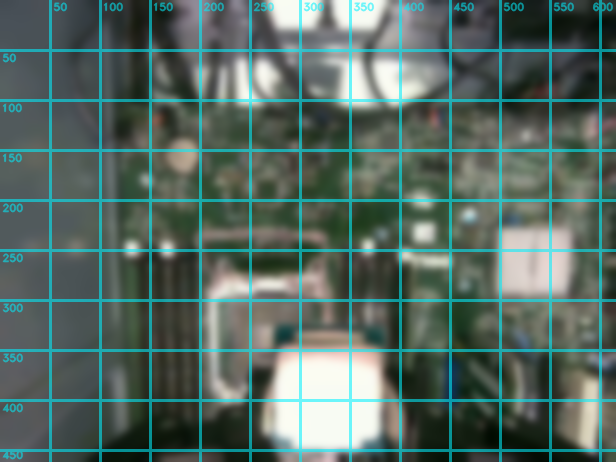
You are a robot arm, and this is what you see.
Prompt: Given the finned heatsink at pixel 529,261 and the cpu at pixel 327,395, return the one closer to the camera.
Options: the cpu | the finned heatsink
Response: the cpu

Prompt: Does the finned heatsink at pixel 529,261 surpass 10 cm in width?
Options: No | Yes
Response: No

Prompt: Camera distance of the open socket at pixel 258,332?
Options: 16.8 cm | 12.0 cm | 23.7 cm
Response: 23.7 cm

